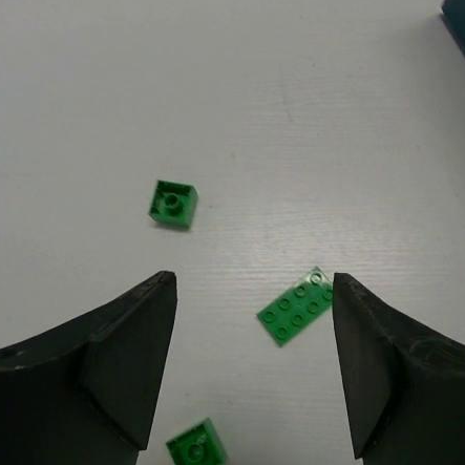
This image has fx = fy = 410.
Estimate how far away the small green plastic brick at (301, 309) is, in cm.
32.6
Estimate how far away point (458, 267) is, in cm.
34.1
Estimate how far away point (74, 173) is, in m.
0.377
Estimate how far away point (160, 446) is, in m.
0.315
